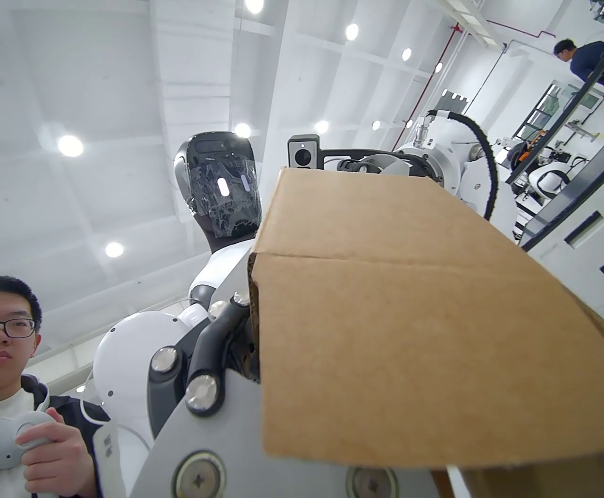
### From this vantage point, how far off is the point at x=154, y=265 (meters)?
Roughly 4.456 meters from the viewpoint.

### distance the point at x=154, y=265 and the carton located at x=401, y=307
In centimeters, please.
Somewhere around 517.9 centimeters.

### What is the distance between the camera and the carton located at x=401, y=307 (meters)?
I'd estimate 0.054 meters.

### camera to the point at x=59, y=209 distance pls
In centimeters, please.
The depth is 317.2 centimeters.

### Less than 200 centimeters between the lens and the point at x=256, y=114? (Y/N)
N.

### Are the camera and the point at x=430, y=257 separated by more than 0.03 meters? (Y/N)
Y.

